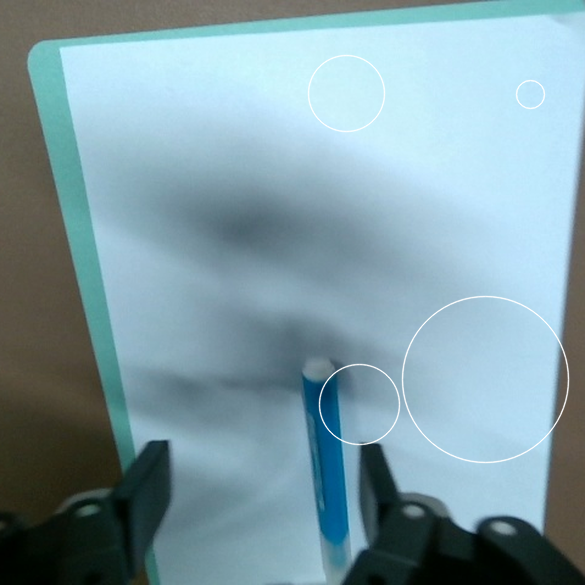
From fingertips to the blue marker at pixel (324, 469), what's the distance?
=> approximately 3.1 in
